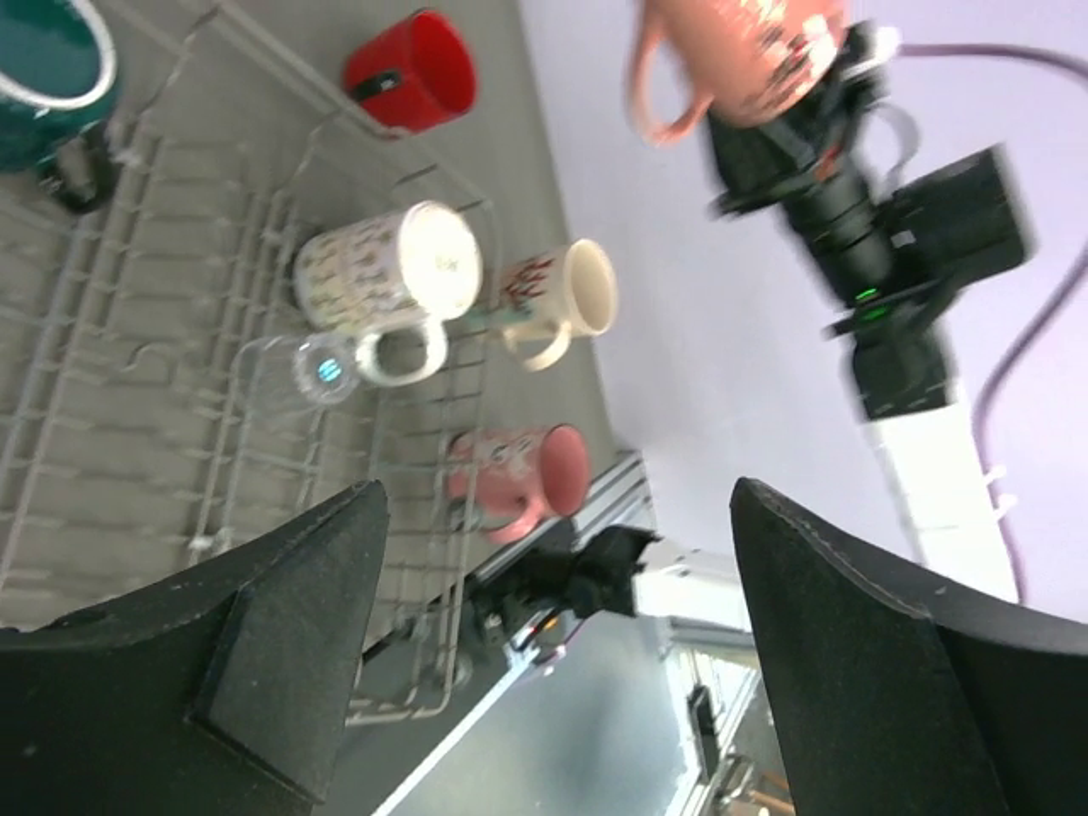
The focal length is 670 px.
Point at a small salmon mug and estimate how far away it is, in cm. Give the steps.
Location: (534, 468)
Opposite edges: (515, 430), (522, 537)
Apparent size = sqrt((522 - 515)^2 + (537 - 430)^2) = 107 px
Physical size ≈ 9.9 cm
Distance = focal length * physical size / apparent size = 670 * 9.9 / 107 = 62.0 cm
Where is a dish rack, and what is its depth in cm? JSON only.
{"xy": [138, 466], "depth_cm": 41.8}
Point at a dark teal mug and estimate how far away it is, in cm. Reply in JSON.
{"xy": [58, 51], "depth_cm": 31.7}
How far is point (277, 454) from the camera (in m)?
0.499
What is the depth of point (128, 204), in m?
0.422
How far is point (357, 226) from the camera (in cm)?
49.2
